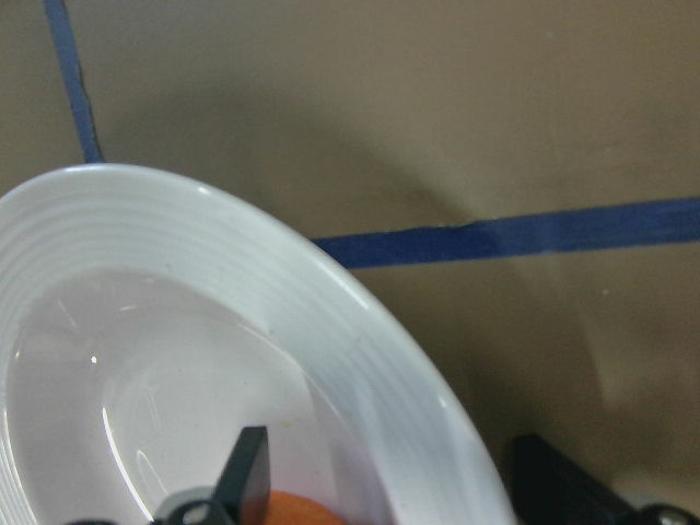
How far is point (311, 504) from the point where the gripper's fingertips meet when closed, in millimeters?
33

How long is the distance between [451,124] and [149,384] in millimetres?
138

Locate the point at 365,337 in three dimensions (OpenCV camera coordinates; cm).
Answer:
(0.3, 1.6, 11.2)

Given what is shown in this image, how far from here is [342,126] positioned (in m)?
0.136

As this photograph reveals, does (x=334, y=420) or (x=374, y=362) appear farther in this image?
(x=334, y=420)

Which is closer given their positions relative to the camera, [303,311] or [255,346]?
[303,311]

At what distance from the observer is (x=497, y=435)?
13.9 centimetres

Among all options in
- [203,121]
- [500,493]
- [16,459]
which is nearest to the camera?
[500,493]

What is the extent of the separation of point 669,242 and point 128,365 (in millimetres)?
171

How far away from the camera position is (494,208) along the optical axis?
12.5cm

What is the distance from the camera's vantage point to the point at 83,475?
0.660ft

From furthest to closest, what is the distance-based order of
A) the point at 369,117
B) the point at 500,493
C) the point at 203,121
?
the point at 203,121 → the point at 369,117 → the point at 500,493

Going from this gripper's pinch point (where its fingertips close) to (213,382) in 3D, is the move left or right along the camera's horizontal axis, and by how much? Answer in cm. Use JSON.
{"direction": "left", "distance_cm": 5.8}

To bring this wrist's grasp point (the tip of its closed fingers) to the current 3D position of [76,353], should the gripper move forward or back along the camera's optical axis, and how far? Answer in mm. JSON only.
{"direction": "forward", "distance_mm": 21}

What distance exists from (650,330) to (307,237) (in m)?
0.091

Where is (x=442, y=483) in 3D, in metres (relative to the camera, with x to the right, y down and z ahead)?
(0.020, 0.050, 0.114)

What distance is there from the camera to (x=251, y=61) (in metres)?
0.143

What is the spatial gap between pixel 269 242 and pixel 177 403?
0.318 feet

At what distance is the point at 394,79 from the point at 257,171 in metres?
0.049

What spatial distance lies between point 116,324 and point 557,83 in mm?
149

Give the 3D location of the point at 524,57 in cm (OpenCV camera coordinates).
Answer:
(3.9, -4.6, 11.4)

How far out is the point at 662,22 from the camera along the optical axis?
10.2cm

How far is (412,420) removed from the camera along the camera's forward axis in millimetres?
114

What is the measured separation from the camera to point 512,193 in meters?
0.122

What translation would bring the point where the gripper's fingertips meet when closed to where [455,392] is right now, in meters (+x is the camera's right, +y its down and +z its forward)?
(0.017, -0.022, -0.019)

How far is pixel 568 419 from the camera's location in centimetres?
13.0
